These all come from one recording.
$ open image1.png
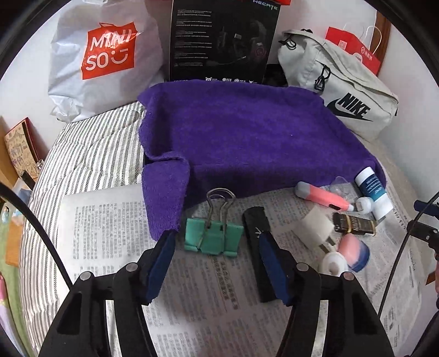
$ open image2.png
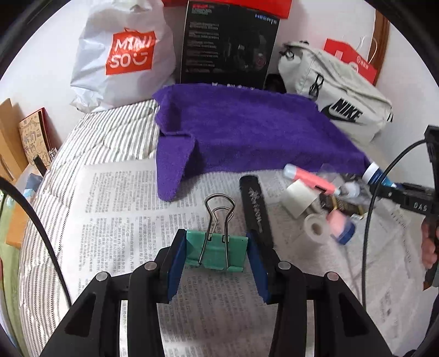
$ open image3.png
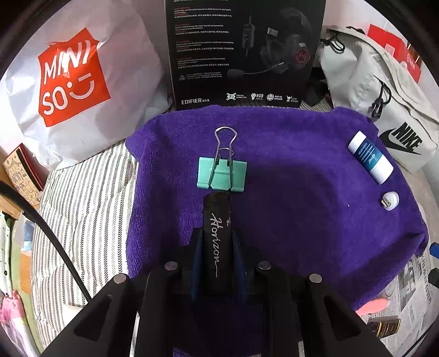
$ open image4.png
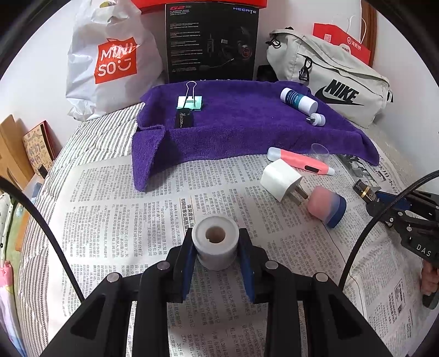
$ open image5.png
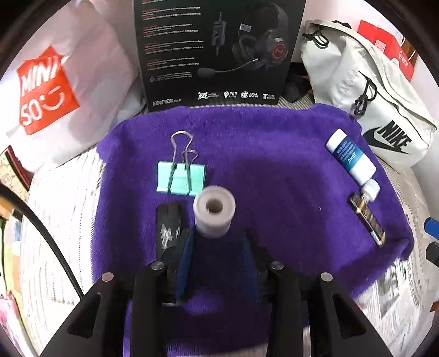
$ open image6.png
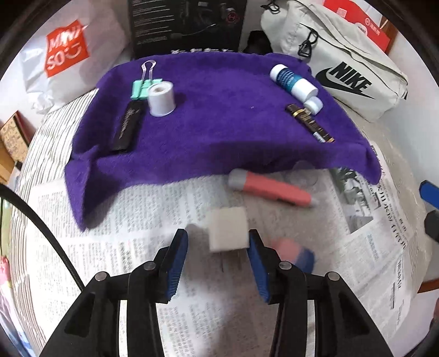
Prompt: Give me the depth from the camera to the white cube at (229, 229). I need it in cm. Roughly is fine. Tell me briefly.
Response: Depth: 10 cm.

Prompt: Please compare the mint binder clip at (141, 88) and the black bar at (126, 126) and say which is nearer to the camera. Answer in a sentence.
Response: The black bar is in front.

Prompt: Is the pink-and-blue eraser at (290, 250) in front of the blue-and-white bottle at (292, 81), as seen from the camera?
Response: yes

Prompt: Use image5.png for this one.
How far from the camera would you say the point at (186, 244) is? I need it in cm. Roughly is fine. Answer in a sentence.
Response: The depth is 10 cm.

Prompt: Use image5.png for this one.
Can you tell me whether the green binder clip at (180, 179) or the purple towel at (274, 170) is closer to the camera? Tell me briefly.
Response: The green binder clip.

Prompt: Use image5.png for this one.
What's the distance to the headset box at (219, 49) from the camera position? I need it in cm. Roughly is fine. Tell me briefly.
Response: Maybe 15 cm.

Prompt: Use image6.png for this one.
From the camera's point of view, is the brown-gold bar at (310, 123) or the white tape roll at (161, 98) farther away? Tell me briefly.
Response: The brown-gold bar, by depth.

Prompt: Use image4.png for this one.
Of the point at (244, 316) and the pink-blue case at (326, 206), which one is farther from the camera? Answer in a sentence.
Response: The pink-blue case at (326, 206) lies farther out.

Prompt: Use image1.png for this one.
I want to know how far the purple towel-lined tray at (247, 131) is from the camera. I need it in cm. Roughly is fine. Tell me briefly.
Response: Roughly 22 cm from the viewpoint.

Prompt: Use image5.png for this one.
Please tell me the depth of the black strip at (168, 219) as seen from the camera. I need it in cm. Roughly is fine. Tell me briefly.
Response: Roughly 13 cm.

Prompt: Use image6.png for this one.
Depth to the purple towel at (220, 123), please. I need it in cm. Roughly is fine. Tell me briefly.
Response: Close to 17 cm.

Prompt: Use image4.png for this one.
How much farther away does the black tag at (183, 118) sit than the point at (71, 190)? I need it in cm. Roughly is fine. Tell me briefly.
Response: By about 7 cm.

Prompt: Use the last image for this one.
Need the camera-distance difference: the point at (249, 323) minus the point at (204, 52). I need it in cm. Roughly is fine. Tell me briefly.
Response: Estimated -10 cm.

